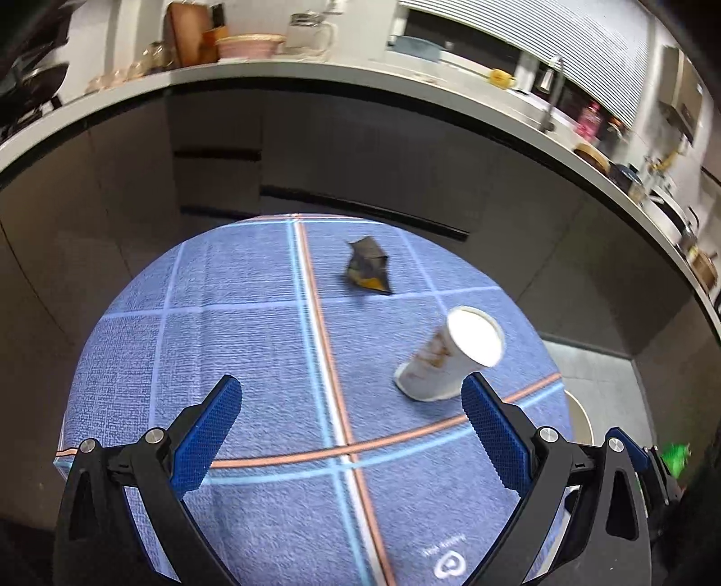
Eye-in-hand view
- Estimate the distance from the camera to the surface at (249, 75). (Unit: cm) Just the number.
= 51.2
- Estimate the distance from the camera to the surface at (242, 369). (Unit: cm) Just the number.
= 22.5
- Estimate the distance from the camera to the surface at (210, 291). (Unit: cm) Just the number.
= 27.2
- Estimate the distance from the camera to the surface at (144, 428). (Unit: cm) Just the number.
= 16.3
